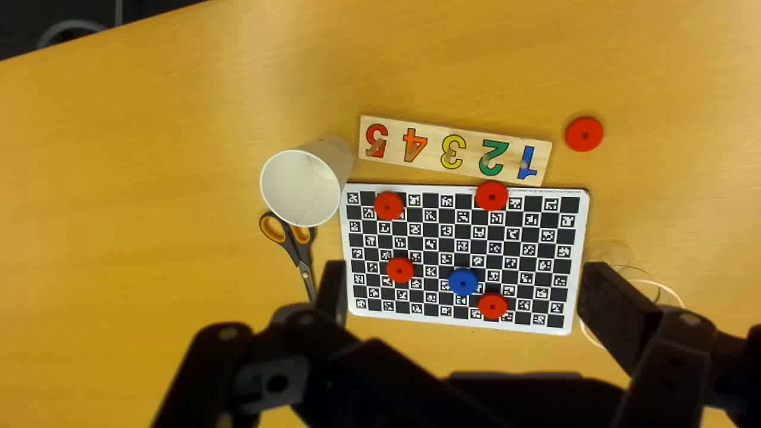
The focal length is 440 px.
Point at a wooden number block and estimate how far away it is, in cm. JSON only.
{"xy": [470, 152], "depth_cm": 49.5}
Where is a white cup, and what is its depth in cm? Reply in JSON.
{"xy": [307, 182], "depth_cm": 52.5}
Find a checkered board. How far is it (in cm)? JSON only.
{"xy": [460, 247], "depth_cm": 55.3}
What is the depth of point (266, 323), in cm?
71.1
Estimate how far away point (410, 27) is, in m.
0.459
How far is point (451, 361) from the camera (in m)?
0.660
